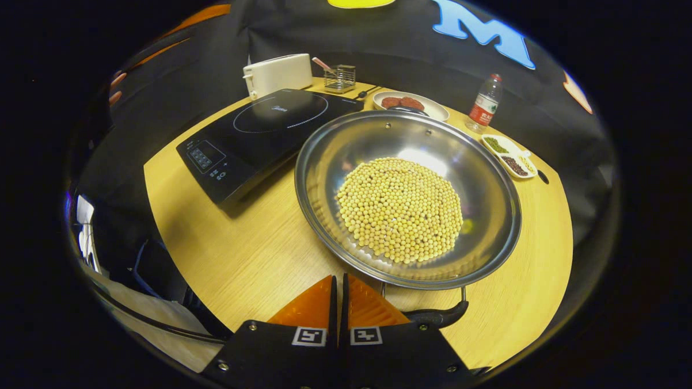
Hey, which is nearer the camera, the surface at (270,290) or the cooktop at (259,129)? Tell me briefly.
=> The surface at (270,290), it seems.
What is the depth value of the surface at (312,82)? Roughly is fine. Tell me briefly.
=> About 59 cm from the camera.
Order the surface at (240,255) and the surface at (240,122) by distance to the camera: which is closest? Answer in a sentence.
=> The surface at (240,255) is closer.
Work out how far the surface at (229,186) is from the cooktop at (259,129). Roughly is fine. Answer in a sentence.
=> I get 14 cm.
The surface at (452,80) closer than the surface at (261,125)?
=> No.
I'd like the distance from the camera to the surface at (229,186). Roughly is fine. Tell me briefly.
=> Roughly 19 cm from the viewpoint.
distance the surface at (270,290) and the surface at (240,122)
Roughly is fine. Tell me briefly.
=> Best guess: 32 cm.
